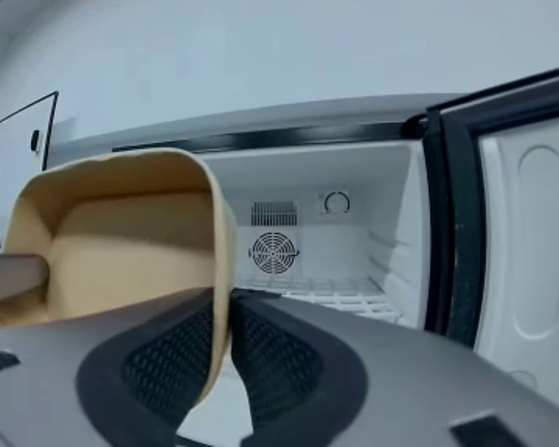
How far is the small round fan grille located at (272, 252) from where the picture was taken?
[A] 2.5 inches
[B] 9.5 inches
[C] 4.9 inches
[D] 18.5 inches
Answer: D
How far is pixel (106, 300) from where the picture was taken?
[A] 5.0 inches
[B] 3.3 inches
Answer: A
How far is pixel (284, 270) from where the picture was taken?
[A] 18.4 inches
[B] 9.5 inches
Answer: A
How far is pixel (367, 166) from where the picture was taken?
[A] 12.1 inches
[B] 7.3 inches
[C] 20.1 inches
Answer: A
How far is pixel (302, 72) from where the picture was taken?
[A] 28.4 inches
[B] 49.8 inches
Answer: A
